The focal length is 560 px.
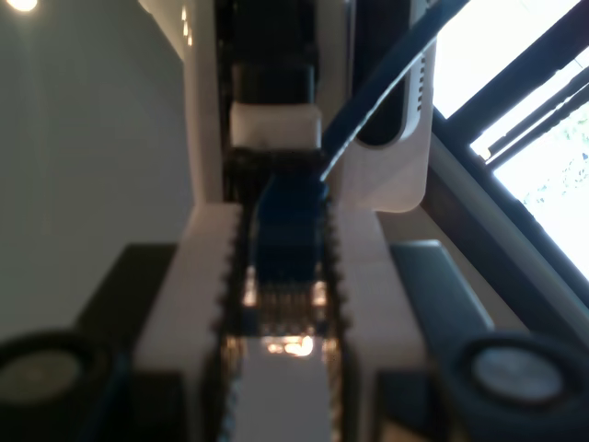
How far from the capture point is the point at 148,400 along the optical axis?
70mm

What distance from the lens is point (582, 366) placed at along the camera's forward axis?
0.075m

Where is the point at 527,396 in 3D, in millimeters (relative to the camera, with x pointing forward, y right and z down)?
(68, 28, 21)

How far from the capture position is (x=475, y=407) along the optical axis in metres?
0.068

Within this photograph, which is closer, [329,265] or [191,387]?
[191,387]

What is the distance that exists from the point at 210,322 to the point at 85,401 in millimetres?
22

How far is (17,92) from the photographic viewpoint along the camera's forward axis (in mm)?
1665

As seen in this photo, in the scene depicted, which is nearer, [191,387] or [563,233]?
[191,387]

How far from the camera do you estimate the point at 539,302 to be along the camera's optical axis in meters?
2.256

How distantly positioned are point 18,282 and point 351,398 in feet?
5.481

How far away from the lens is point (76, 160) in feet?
5.366

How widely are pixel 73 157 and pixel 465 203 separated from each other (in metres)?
1.520

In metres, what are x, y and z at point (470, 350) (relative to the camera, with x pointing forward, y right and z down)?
(0.076, 0.024, 0.017)

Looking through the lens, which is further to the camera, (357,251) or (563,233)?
(563,233)

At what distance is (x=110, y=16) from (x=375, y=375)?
1.875 m

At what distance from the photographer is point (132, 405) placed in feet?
0.224

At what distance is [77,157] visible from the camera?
1638 millimetres
